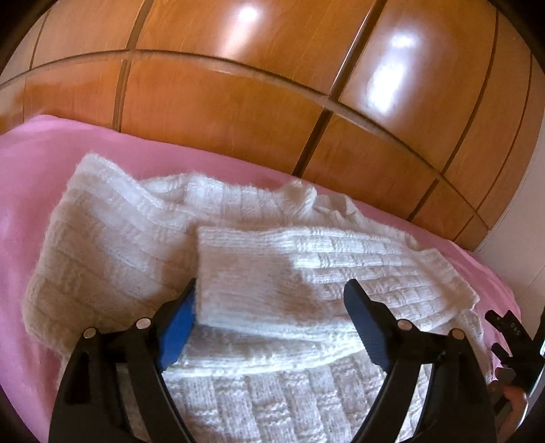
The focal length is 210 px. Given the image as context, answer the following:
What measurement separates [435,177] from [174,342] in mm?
635

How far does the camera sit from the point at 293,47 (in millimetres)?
257

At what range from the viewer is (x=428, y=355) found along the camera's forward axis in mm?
54

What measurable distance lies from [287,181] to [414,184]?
1.165 feet

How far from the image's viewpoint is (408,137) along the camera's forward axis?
366 millimetres

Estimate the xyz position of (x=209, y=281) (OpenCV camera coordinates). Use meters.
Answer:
(-0.034, 0.029, 0.108)

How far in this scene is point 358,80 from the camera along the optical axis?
29.4cm

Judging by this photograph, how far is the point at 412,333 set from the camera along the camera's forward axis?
0.062 metres

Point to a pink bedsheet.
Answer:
(31,177)

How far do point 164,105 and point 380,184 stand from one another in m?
0.490

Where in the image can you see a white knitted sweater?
(112, 252)

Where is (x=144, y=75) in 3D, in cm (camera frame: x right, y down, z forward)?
(-23.5, -28.0, 25.7)

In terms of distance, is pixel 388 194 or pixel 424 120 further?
pixel 388 194

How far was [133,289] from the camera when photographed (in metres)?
0.093

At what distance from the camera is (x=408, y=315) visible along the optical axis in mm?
143

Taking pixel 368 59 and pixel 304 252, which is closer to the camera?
pixel 304 252

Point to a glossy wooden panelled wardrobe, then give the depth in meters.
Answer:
(238,95), 0.311 meters

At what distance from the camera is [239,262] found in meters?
0.129

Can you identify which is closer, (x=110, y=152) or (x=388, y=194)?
(x=110, y=152)

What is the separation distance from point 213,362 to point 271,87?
37.9cm
